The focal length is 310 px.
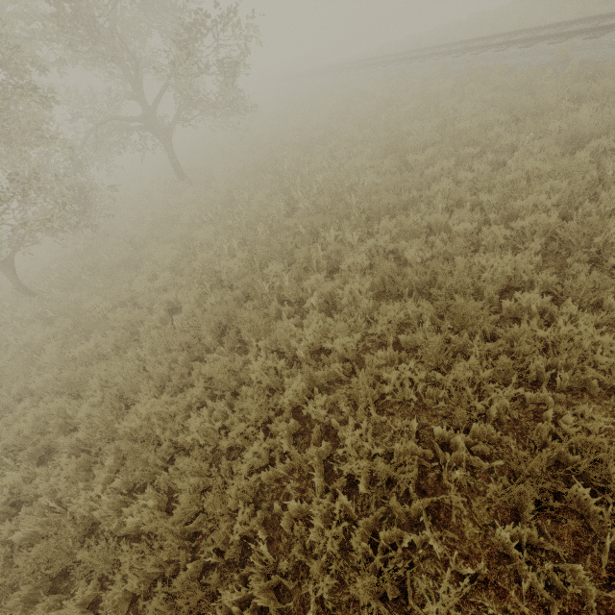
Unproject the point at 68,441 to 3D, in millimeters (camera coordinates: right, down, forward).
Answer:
(-4053, 2275, 5219)

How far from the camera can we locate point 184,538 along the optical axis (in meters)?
3.78

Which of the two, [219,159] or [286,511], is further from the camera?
[219,159]

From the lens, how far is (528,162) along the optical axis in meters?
6.34

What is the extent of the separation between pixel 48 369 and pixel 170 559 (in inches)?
231

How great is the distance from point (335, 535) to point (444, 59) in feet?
67.0

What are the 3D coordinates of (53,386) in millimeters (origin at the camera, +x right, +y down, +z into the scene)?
(-5327, 1662, 6445)

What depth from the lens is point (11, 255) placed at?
9.91 meters

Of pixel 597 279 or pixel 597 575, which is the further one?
pixel 597 279

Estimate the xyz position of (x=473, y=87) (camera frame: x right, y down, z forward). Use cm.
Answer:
(590, -782, 1095)

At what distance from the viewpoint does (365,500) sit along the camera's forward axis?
346 centimetres

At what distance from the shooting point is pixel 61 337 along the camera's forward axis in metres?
8.19

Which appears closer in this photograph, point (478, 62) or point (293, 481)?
point (293, 481)

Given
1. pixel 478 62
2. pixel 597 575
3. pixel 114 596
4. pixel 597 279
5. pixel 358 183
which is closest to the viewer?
pixel 597 575

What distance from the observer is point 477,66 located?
12.4 meters

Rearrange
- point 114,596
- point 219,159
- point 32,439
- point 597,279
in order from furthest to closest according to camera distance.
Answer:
point 219,159 > point 32,439 > point 597,279 > point 114,596

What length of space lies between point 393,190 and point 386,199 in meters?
0.34

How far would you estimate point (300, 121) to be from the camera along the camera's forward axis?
18.2m

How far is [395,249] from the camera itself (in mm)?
6418

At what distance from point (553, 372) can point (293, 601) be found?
12.4 feet

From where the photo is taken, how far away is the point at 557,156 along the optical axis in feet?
20.9

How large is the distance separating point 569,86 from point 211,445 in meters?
12.9
